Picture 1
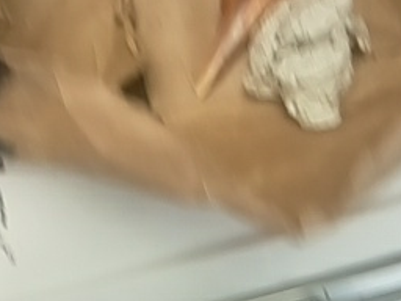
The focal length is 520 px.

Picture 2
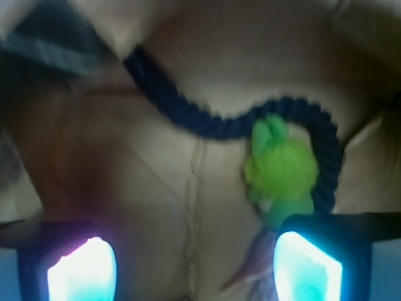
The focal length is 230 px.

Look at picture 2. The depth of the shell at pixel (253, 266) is 0.168 m.
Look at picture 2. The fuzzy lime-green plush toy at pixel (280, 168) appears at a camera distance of 0.140 m.
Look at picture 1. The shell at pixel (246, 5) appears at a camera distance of 0.231 m.
